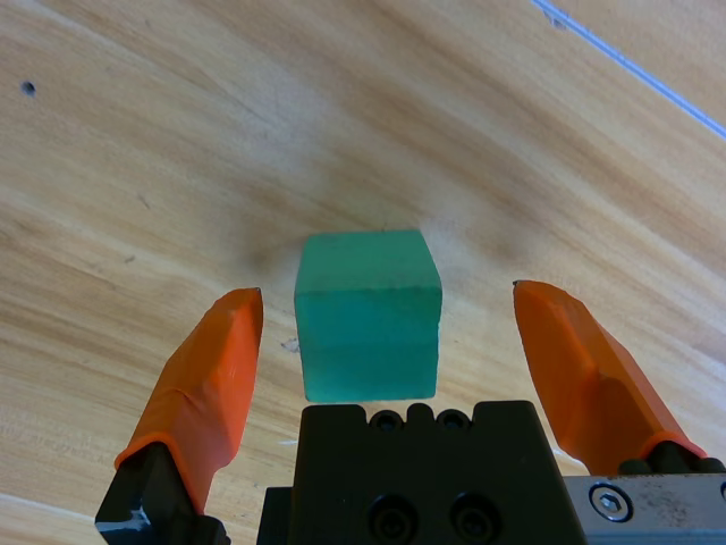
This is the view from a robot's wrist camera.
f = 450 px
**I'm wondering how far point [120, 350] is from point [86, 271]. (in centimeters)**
Approx. 3.5 centimeters.

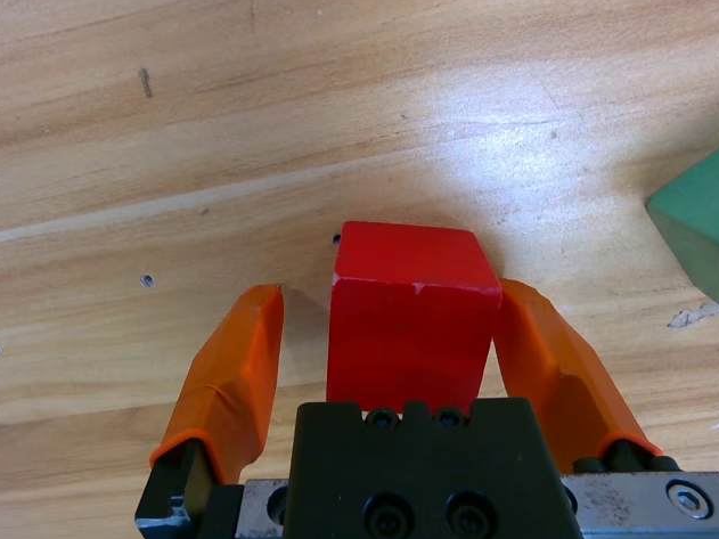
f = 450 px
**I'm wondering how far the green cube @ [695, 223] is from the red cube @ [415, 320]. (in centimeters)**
Approx. 7.6 centimeters.

